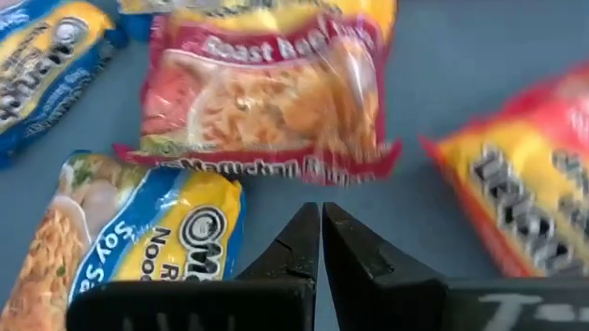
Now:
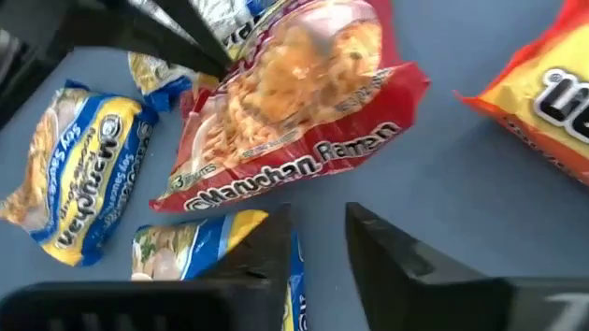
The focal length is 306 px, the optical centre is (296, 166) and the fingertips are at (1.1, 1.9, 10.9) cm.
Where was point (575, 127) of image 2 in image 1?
[490, 193]
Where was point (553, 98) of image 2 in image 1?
[484, 166]
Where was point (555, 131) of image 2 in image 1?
[477, 190]
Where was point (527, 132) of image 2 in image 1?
[458, 184]
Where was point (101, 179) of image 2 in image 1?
[39, 84]
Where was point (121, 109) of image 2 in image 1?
[88, 18]
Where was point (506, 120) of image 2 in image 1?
[448, 170]
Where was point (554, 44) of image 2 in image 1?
[498, 127]
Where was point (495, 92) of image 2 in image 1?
[449, 146]
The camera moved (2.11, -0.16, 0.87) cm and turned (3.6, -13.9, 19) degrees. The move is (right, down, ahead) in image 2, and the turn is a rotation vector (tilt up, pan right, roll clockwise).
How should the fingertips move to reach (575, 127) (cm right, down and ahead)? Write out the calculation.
In image 1: (490, 193)
Lens distortion: small
With the camera's turn undone = (490, 193) rotated by (-3.6, 13.9, -19) degrees = (616, 127)
Parallax in x = 616 - 575 = 41 px
Pixels from centre = 616 - 296 = 320 px
Depth = (focal length * move right - pixels from centre * move ahead) / parallax = (306 * 2.11 - 320 * 0.87) / 41 = (645.66 - 278.4) / 41 = 367.26 / 41 = 9.0 cm
Right of the camera = (x - centre x) * depth / focal length = (575 - 296) * 9.0 / 306 = 8.2 cm
Down from the camera = (y - centre y) * depth / focal length = (127 - 166) * 9.0 / 306 = -1.1 cm
Offset = (right, down, depth) - fingertips = (8.2, -1.1, 9.0) - (1.1, 1.9, 10.9) = (7.1, -3.0, -1.9) cm
If I closed now, would that point be between the fingertips? no
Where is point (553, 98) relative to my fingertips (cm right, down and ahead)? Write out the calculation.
In image 1: (484, 166)
Lens distortion: small
With the camera's turn undone = (484, 166) rotated by (-3.6, 13.9, -19) degrees = (594, 99)
Parallax in x = 594 - 553 = 41 px
Pixels from centre = 594 - 296 = 298 px
Depth = (focal length * move right - pixels from centre * move ahead) / parallax = (306 * 2.11 - 298 * 0.87) / 41 = (645.66 - 259.26) / 41 = 386.4 / 41 = 9.4 cm
Right of the camera ≈ 8.1 cm
Down from the camera ≈ -2.1 cm
Offset = (right, down, depth) - fingertips = (8.1, -2.1, 9.4) - (1.1, 1.9, 10.9) = (7.0, -4.0, -1.5) cm
If I closed now, would that point be between the fingertips? no
